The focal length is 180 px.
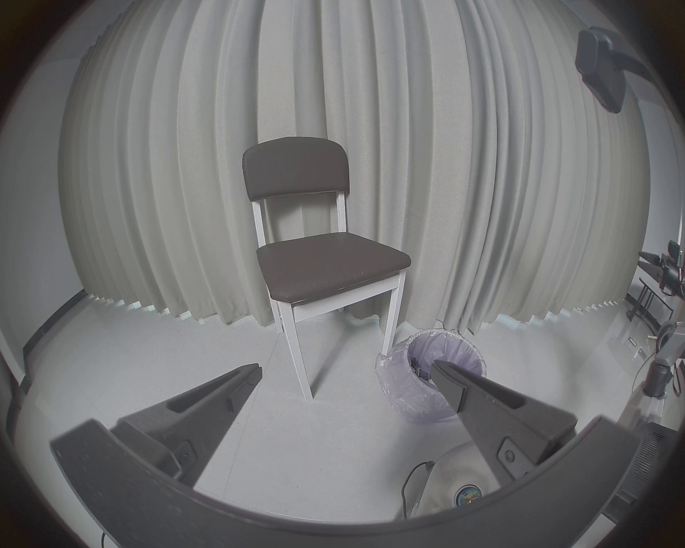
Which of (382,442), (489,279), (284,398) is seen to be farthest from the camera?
(489,279)

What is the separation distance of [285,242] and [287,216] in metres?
0.147

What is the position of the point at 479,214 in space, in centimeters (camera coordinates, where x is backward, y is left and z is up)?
(-55.2, -50.2, 21.8)

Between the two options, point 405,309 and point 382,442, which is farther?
point 405,309

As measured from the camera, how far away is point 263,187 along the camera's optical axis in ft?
1.804

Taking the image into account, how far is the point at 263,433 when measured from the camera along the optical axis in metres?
0.426

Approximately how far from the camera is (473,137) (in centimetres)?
44.3

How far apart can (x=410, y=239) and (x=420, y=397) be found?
0.504 metres

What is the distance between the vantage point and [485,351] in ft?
2.218

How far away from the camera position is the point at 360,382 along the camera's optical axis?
1.977 ft

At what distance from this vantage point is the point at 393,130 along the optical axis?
0.497m

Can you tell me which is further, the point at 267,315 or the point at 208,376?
the point at 267,315

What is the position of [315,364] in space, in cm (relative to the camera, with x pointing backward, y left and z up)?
(-67.4, 10.2, -35.4)

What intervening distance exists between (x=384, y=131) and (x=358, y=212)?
0.310 meters

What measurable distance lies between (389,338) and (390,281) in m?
0.253

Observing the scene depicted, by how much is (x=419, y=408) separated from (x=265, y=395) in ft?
1.647

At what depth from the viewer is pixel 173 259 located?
692mm

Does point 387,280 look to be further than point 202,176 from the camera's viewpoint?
No

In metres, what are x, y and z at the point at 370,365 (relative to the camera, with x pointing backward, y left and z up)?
(-0.671, -0.112, -0.356)

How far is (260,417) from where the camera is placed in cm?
47.2

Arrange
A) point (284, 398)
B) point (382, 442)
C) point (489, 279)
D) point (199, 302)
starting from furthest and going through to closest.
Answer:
point (199, 302) > point (489, 279) > point (284, 398) > point (382, 442)

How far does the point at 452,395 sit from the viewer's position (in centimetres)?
6.5

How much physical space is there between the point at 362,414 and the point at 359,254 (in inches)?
19.66
